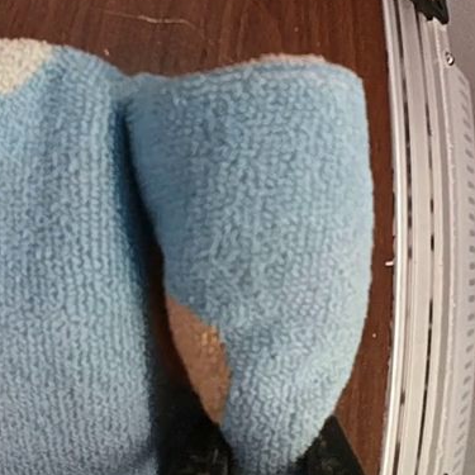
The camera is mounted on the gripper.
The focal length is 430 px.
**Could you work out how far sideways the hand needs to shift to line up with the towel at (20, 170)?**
4.3cm to the left

